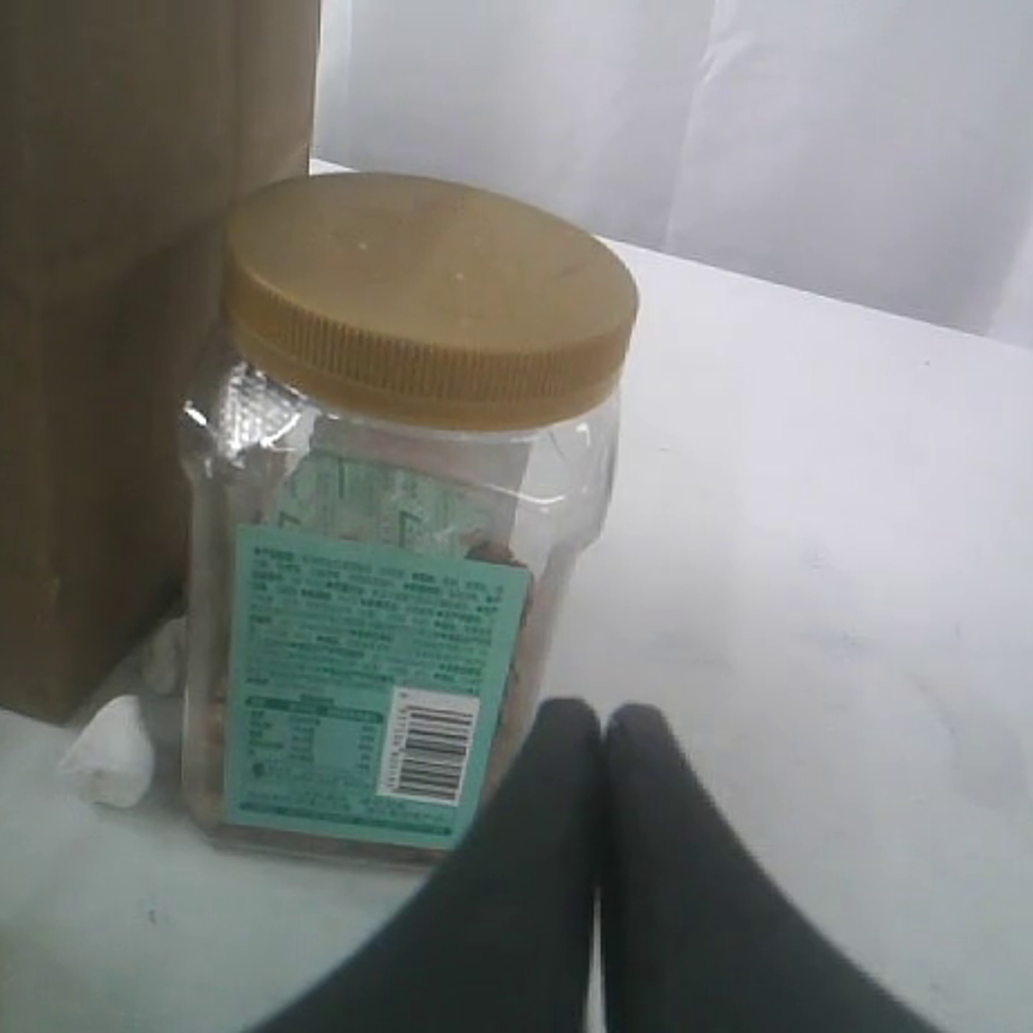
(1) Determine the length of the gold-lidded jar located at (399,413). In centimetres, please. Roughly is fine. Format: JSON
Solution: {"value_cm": 18}
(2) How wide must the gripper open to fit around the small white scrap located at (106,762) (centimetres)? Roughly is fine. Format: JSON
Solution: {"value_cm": 2}
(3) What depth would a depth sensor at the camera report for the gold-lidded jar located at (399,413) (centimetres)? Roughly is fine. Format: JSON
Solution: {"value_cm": 22}
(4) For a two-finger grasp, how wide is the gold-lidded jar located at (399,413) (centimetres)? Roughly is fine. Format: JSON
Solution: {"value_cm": 9}
